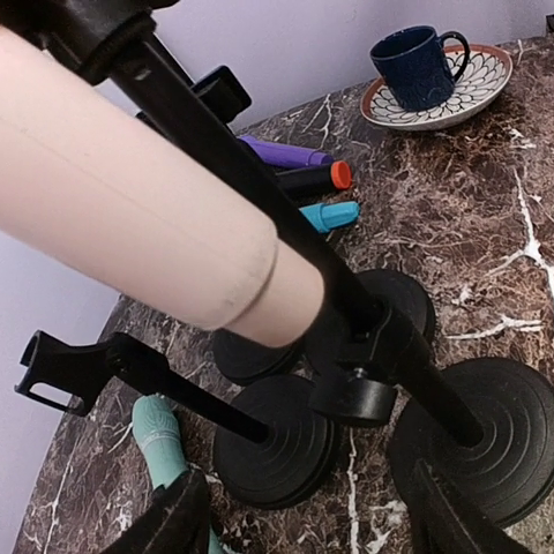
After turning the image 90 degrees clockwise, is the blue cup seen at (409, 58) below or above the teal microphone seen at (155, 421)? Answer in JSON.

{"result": "below"}

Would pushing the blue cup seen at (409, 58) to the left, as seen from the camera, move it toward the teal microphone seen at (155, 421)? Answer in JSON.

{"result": "yes"}

